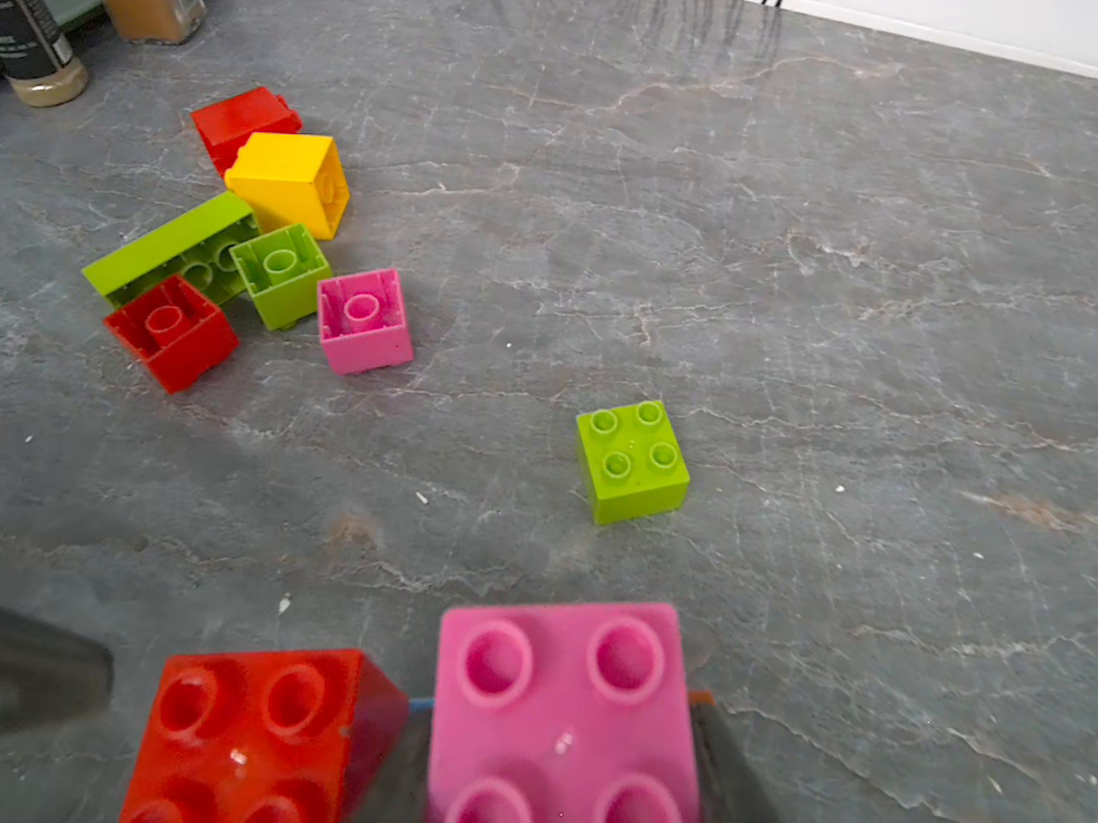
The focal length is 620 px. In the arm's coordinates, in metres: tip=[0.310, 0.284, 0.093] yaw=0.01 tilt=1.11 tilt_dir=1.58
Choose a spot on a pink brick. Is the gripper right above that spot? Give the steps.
Pink brick: at (561, 744)
Going straight down, the gripper lands at: (563, 739)
Error right in the picture ≈ -0.001 m
Error up in the picture ≈ -0.004 m
Picture right, in the arm's axes = (cos(yaw), sin(yaw)) = (cos(0.01), sin(0.01)) = (1.000, 0.010)
Picture up, in the arm's axes = (-sin(yaw), cos(yaw)) = (-0.010, 1.000)
Move = error right × picture right + error up × picture up = -0.001 × (1.000, 0.010) + (-0.004) × (-0.010, 1.000) = (-0.001, -0.004) m
Target = tip + move = (0.310, 0.284) + (-0.001, -0.004) = (0.309, 0.280) m
Distance to move = √((-0.001)² + (-0.004)²) = 0.004 m
Lined up (within 0.02 m)? 0.004 < 0.02, so yes
